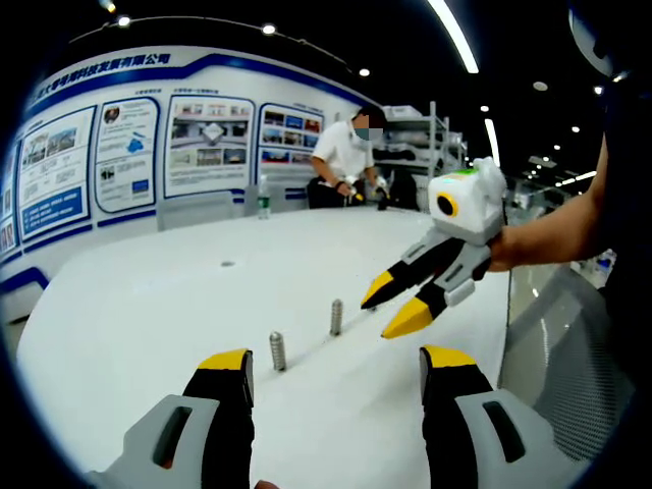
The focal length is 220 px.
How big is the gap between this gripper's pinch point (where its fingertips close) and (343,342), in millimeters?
186

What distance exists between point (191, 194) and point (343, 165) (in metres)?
1.52

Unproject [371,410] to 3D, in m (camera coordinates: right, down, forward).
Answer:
(0.042, 0.169, 0.180)

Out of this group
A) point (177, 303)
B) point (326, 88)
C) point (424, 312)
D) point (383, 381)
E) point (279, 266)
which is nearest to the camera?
point (424, 312)

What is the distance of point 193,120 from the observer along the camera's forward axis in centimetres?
151.6

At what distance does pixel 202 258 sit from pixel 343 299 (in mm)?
422

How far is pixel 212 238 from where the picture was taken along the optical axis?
713 mm

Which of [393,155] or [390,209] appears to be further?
[393,155]

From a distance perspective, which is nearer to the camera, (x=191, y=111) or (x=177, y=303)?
(x=177, y=303)

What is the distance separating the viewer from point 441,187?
18.3 cm

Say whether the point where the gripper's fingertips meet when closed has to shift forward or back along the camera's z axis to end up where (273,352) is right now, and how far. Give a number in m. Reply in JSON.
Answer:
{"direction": "forward", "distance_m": 0.105}

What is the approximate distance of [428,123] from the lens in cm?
205.5

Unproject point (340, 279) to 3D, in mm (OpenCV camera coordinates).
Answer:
(21, 65, 477)

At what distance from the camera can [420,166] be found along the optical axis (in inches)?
90.39

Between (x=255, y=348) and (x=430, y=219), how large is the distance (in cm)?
150.3

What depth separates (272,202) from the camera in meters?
2.25

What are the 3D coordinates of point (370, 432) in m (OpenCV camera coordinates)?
(0.038, 0.178, 0.153)

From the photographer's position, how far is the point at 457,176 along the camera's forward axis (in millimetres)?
175

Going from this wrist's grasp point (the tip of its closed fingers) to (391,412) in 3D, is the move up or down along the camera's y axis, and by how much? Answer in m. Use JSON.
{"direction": "down", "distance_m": 0.113}

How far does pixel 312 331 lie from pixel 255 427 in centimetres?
17.2

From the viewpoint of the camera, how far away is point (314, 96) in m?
2.39

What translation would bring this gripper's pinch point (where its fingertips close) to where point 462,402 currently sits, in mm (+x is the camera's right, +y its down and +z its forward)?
(41, -7, -66)

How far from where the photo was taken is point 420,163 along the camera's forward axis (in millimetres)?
2220

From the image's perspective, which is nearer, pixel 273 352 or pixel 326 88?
pixel 273 352

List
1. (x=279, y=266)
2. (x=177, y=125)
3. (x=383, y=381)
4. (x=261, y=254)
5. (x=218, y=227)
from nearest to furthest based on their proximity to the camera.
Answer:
(x=383, y=381) < (x=279, y=266) < (x=261, y=254) < (x=218, y=227) < (x=177, y=125)

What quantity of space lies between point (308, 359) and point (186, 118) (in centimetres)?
231.9

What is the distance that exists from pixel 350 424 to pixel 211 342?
21.4 cm
